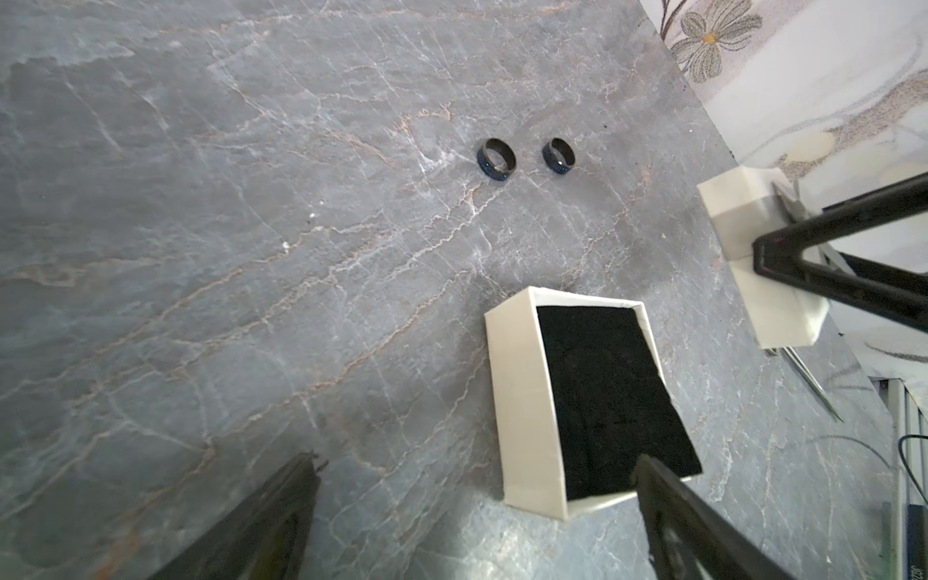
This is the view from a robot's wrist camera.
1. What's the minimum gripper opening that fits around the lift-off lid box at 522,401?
0.074 meters
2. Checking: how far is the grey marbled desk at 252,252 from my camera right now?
0.111 meters
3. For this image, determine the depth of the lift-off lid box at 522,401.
0.119 meters
